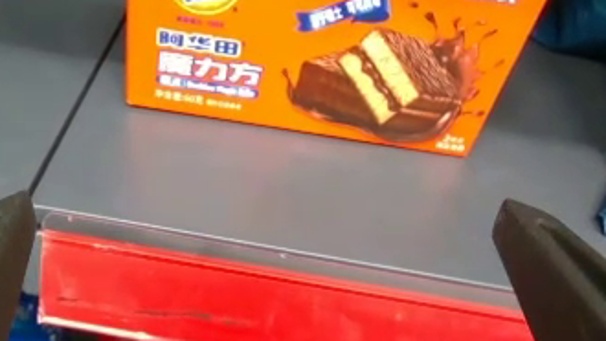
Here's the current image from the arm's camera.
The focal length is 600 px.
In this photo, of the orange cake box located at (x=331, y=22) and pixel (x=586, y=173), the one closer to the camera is the orange cake box located at (x=331, y=22).
